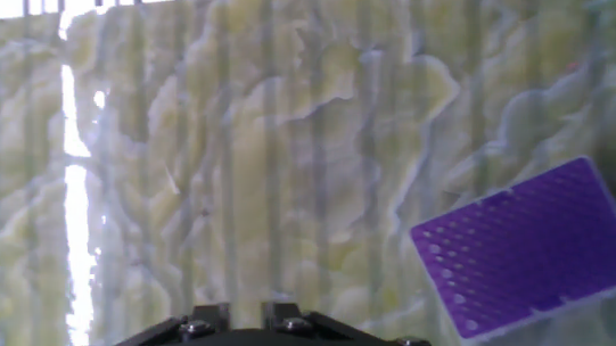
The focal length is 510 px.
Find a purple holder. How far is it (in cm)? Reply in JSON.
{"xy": [518, 252], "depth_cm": 33.6}
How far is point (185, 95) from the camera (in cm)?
45.2
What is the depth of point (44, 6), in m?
0.494
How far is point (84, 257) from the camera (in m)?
0.478
